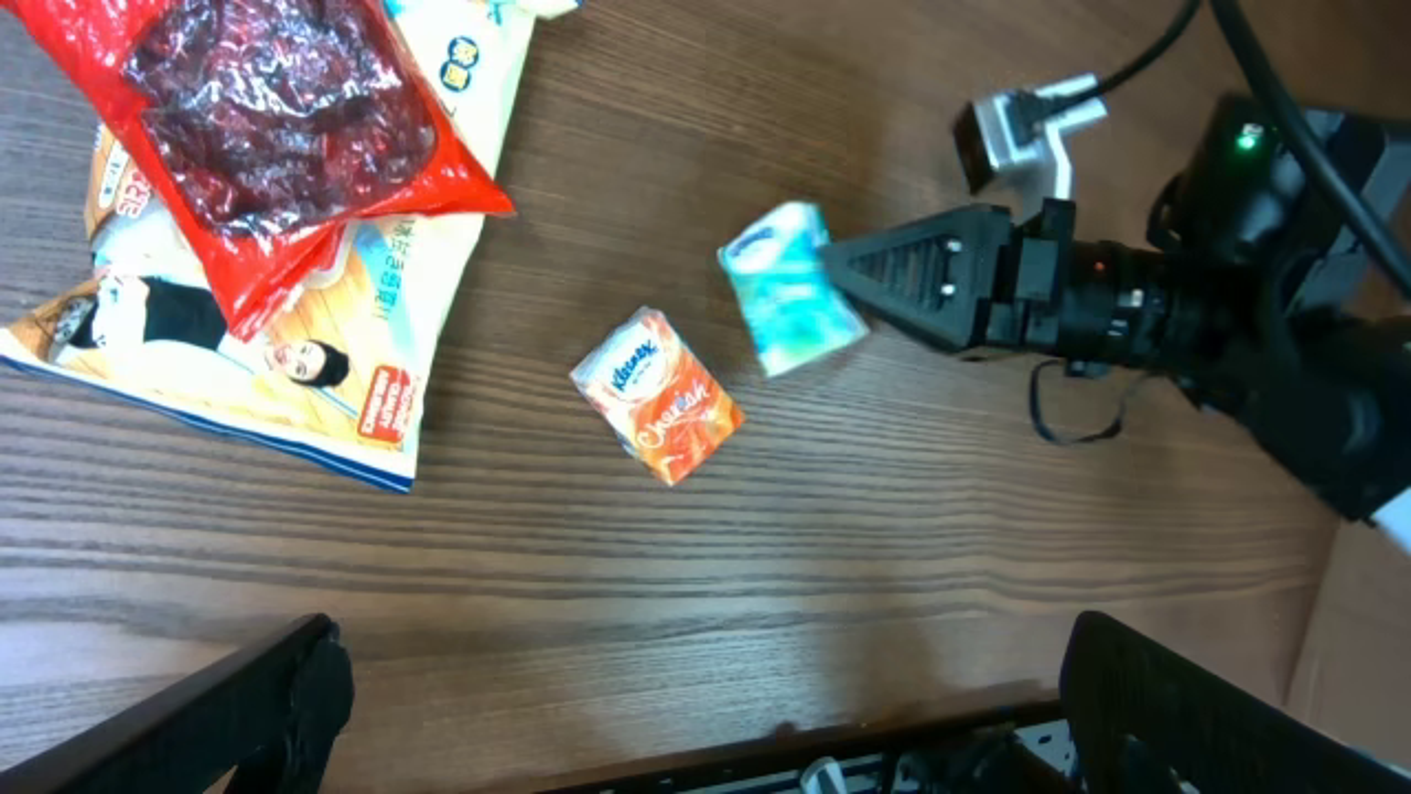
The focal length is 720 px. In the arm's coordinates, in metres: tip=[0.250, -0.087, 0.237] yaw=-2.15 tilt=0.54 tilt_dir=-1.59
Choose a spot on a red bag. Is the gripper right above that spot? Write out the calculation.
Red bag: pixel (261, 98)
Spot straight below the gripper: (441, 381)
Gap right in the picture ~ -0.057 m
Gap up in the picture ~ 0.103 m
Picture right, in the arm's axes = (cos(yaw), sin(yaw)) = (cos(-2.15), sin(-2.15)) = (-0.547, -0.837)
Picture up, in the arm's axes = (-sin(yaw), cos(yaw)) = (0.837, -0.547)
Move = gap right * picture right + gap up * picture up = -0.057 * (-0.547, -0.837) + 0.103 * (0.837, -0.547) = (0.117, -0.009) m
Goal = tip + move = (0.250, -0.087) + (0.117, -0.009) = (0.367, -0.096) m
Length of the move = sqrt(0.117**2 + (-0.009)**2) = 0.117 m
Lined up (within 0.02 m)? 0.117 >= 0.02, so no
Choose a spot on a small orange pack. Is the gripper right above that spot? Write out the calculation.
Small orange pack: pixel (644, 382)
Spot straight below the gripper: (441, 381)
Gap right in the picture ~ 0.085 m
Gap up in the picture ~ 0.000 m
Picture right, in the arm's axes = (cos(yaw), sin(yaw)) = (cos(-2.15), sin(-2.15)) = (-0.547, -0.837)
Picture up, in the arm's axes = (-sin(yaw), cos(yaw)) = (0.837, -0.547)
Move = gap right * picture right + gap up * picture up = 0.085 * (-0.547, -0.837) + 0.000 * (0.837, -0.547) = (-0.046, -0.071) m
Goal = tip + move = (0.250, -0.087) + (-0.046, -0.071) = (0.204, -0.158) m
Length of the move = sqrt((-0.046)**2 + (-0.071)**2) = 0.085 m
Lined up (within 0.02 m)? 0.085 >= 0.02, so no
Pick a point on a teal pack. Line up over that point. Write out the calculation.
Teal pack: pixel (805, 323)
Spot straight below the gripper: (441, 381)
Gap right in the picture ~ 0.166 m
Gap up in the picture ~ 0.026 m
Picture right, in the arm's axes = (cos(yaw), sin(yaw)) = (cos(-2.15), sin(-2.15)) = (-0.547, -0.837)
Picture up, in the arm's axes = (-sin(yaw), cos(yaw)) = (0.837, -0.547)
Move = gap right * picture right + gap up * picture up = 0.166 * (-0.547, -0.837) + 0.026 * (0.837, -0.547) = (-0.069, -0.153) m
Goal = tip + move = (0.250, -0.087) + (-0.069, -0.153) = (0.181, -0.240) m
Length of the move = sqrt((-0.069)**2 + (-0.153)**2) = 0.168 m
Lined up already (within 0.02 m)? 0.168 >= 0.02, so no
